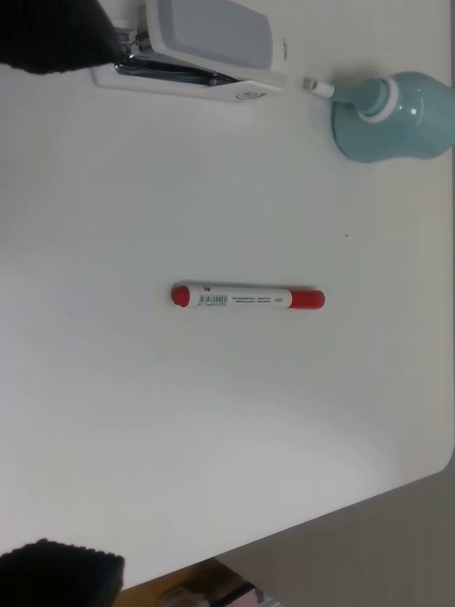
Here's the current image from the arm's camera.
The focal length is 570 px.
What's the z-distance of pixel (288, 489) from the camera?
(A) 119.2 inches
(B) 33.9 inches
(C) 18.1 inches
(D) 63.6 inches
(C) 18.1 inches
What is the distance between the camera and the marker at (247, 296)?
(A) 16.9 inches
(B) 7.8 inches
(A) 16.9 inches
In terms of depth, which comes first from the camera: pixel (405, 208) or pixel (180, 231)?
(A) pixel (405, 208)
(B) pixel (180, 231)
(B) pixel (180, 231)
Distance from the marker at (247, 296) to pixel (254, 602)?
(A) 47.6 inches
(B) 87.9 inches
(A) 47.6 inches
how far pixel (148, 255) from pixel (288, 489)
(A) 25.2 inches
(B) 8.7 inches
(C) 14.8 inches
(B) 8.7 inches
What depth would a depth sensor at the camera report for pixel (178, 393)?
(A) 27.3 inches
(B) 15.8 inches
(B) 15.8 inches
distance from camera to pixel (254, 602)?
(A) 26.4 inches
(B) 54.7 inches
(B) 54.7 inches
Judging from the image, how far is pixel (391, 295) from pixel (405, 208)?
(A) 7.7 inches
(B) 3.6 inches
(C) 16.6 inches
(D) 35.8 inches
(B) 3.6 inches
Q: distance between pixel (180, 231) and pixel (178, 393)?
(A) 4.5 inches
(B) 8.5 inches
(A) 4.5 inches
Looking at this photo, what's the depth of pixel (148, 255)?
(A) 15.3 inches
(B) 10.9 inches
(A) 15.3 inches
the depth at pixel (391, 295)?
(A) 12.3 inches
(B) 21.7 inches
(B) 21.7 inches
